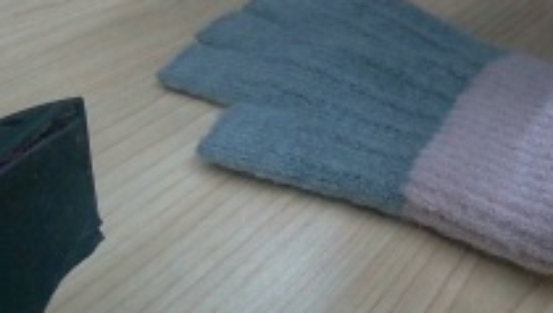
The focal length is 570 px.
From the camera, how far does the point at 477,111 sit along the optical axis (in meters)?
0.170

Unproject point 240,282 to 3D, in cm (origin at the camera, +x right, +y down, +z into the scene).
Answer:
(-0.9, 3.2, 15.1)

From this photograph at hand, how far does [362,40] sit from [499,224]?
9.5cm

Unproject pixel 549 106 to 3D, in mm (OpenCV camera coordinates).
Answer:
(81, -15, 164)

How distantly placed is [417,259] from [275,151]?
52mm

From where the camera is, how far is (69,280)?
0.155m

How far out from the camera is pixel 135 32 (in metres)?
0.243

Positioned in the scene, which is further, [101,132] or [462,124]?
[101,132]

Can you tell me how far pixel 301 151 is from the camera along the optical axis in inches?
6.79

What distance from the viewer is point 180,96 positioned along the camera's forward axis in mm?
209

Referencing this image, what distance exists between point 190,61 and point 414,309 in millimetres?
122

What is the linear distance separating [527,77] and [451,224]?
61 millimetres

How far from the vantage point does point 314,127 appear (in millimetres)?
179

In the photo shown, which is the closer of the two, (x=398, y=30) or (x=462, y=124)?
(x=462, y=124)

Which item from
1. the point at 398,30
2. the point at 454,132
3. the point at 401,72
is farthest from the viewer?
the point at 398,30

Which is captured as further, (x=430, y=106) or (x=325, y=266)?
(x=430, y=106)

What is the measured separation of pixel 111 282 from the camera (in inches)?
6.07

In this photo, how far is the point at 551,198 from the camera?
140mm

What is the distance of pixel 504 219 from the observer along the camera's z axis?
0.142 metres

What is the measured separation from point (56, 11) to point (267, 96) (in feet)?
0.401

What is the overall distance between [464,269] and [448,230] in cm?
1.1

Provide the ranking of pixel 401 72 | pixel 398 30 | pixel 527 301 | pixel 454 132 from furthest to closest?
pixel 398 30 > pixel 401 72 > pixel 454 132 > pixel 527 301

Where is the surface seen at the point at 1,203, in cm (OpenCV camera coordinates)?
(-3.1, 0.5, 6.9)
